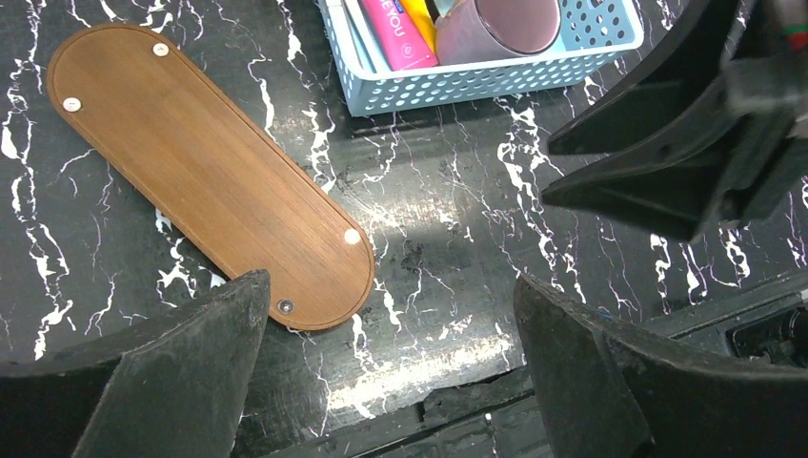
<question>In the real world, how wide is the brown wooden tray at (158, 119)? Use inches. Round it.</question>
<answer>Around 4 in across.</answer>
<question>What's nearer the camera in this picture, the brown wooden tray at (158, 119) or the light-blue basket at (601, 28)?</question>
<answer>Should be the brown wooden tray.</answer>
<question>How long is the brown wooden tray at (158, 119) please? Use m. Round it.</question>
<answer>0.31 m, roughly.</answer>
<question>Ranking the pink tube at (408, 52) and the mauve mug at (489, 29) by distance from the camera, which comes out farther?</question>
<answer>That's the pink tube.</answer>
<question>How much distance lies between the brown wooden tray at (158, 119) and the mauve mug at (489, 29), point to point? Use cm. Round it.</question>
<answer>My estimate is 28 cm.</answer>
